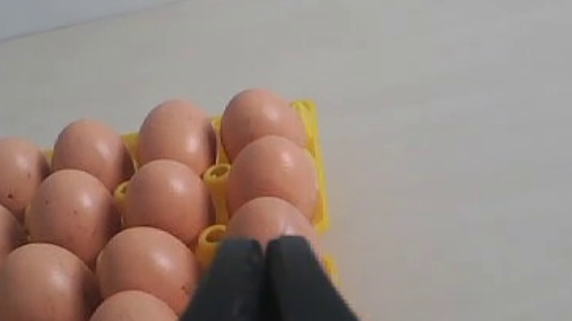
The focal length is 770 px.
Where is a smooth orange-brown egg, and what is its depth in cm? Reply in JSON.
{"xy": [169, 200], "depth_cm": 34.9}
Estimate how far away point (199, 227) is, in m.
0.35
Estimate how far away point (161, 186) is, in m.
0.35
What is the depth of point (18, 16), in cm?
72.1
